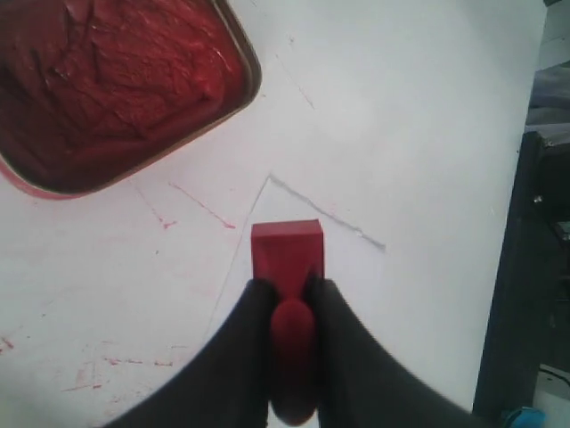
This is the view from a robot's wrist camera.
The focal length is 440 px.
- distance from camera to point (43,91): 18.1 cm.
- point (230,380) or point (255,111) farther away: Point (255,111).
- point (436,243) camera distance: 34.5 cm.
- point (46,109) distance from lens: 18.1 cm.
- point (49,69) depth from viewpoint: 18.3 cm.
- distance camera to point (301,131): 27.8 cm.
